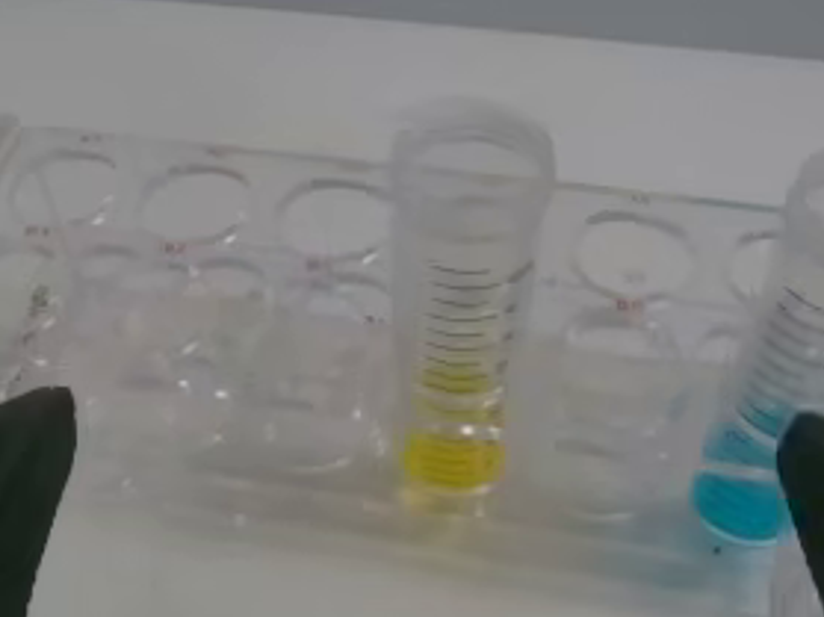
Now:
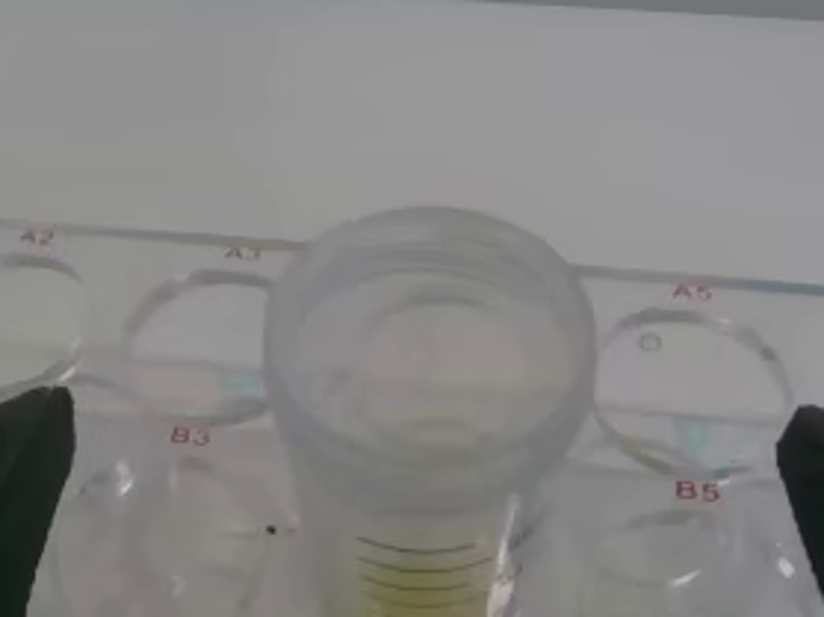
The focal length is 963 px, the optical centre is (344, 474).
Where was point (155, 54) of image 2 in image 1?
[268, 53]
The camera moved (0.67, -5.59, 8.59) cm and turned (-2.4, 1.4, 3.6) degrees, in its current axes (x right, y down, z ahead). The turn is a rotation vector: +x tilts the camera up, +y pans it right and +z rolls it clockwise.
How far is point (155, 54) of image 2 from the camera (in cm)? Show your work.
In image 1: (268, 53)
Lens distortion: small
With the camera's turn undone = (268, 53) rotated by (2.4, -1.4, -3.6) degrees = (214, 9)
Shift in x = 214 - 155 = 59 px
Pixels from centre = 214 - 344 = -130 px
Depth = (focal length * move right - pixels from centre * move ahead) / shift = (963 * 0.67 - (-130) * 8.59) / 59 = (645.21 - (-1116.7)) / 59 = 1761.91 / 59 = 29.9 cm
